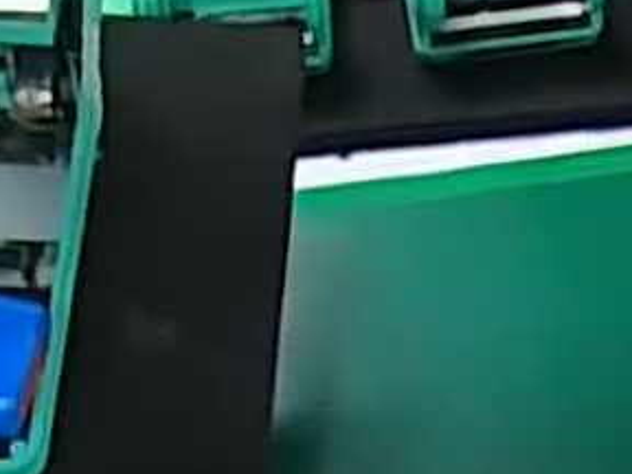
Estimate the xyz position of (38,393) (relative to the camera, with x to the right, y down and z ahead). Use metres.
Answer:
(-0.074, 0.042, 0.429)

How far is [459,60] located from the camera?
67.0cm

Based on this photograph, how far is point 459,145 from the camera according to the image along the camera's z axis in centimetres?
65.8

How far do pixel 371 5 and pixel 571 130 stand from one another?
0.102 meters

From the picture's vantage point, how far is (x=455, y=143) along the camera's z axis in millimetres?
658

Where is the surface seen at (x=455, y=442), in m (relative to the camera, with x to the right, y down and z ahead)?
(0.087, 0.129, 1.032)

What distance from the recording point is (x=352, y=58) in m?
0.687

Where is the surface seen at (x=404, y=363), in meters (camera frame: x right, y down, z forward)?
(0.055, 0.079, 1.028)

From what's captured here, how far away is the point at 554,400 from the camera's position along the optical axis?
1.046 m

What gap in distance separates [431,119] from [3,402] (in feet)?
0.996

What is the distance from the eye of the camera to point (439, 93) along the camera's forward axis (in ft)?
2.217

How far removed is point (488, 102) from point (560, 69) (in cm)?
3.4

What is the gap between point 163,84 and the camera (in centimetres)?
51.0

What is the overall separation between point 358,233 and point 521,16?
363 mm

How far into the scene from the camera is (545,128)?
665 millimetres

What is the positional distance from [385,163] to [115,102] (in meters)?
0.165

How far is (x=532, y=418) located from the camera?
1.051 meters

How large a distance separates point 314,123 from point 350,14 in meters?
0.060
